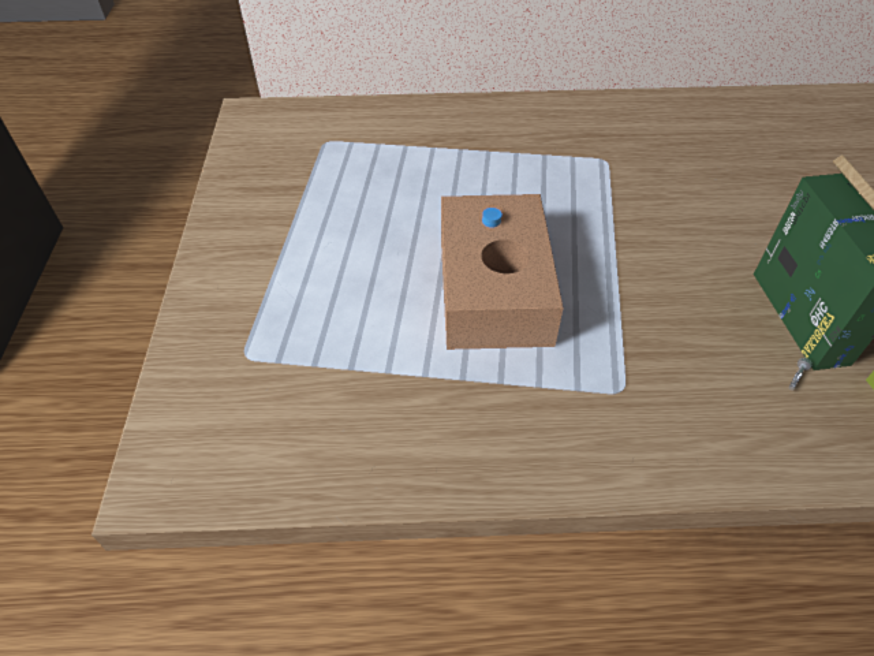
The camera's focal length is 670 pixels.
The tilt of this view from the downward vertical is 40°.
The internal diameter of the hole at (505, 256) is 3.8 cm.
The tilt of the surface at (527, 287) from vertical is 90°.
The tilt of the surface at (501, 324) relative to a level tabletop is 90°.
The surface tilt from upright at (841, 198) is 90°.
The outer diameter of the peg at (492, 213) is 1.5 cm.
